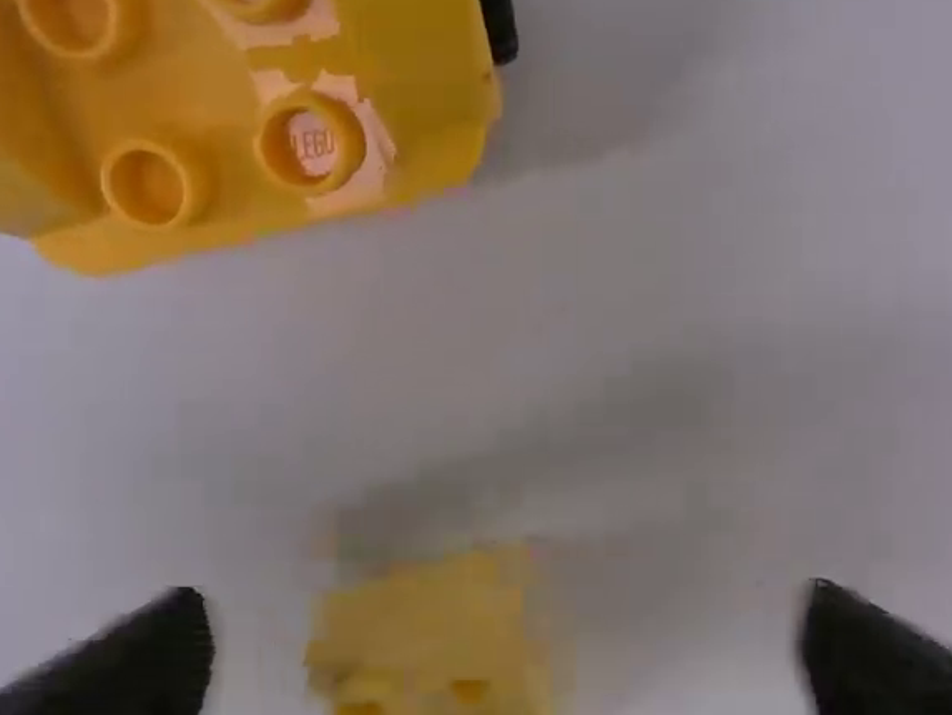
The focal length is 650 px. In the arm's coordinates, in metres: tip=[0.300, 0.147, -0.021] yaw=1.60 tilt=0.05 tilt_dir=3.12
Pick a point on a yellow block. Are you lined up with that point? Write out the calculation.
Yellow block: at (158, 117)
Where the gripper would land: (503, 595)
Error right in the image ≈ -0.034 m
Error up in the image ≈ 0.069 m
Image right, in the arm's axes = (cos(yaw), sin(yaw)) = (cos(1.60), sin(1.60)) = (-0.029, 1.000)
Image up, in the arm's axes = (-sin(yaw), cos(yaw)) = (-1.000, -0.029)
Move = error right × image right + error up × image up = -0.034 × (-0.029, 1.000) + 0.069 × (-1.000, -0.029) = (-0.068, -0.036) m
New position = tip + move = (0.300, 0.147) + (-0.068, -0.036) = (0.232, 0.111) m
Distance to move = √((-0.068)² + (-0.036)²) = 0.077 m
Lined up (within 0.02 m)? 0.077 ≥ 0.02, so no
